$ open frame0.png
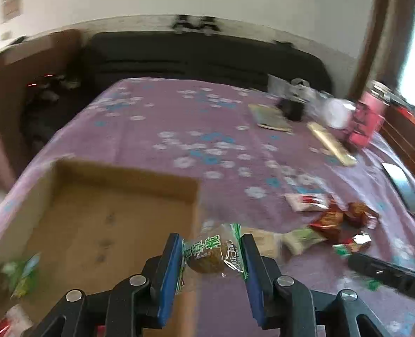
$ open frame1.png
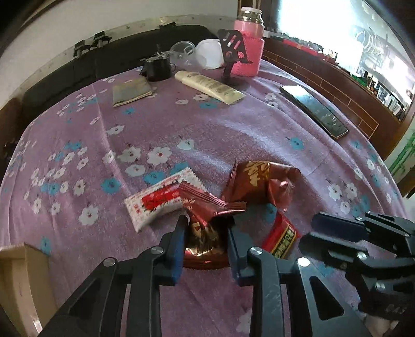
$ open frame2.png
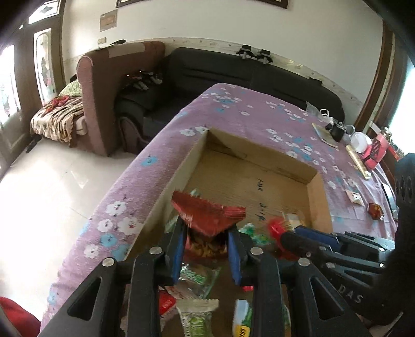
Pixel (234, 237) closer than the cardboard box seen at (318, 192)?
yes
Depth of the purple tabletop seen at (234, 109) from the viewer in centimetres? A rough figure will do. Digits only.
40
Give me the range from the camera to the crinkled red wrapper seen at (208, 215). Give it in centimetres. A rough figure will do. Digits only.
11
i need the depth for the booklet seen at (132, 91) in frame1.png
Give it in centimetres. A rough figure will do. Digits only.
26
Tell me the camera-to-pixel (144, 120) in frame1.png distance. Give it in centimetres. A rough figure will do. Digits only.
21
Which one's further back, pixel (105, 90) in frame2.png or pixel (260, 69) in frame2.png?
pixel (260, 69) in frame2.png
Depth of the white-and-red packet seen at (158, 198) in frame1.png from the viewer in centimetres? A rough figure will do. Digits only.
13
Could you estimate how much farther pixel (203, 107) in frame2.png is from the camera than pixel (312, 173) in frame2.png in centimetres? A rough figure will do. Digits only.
14
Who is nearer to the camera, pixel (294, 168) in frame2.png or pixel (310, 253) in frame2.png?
pixel (310, 253) in frame2.png
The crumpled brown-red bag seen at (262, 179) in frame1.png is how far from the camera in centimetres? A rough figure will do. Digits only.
13
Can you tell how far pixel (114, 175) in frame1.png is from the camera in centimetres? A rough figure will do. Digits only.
15
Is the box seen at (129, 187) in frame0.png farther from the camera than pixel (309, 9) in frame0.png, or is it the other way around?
pixel (309, 9) in frame0.png
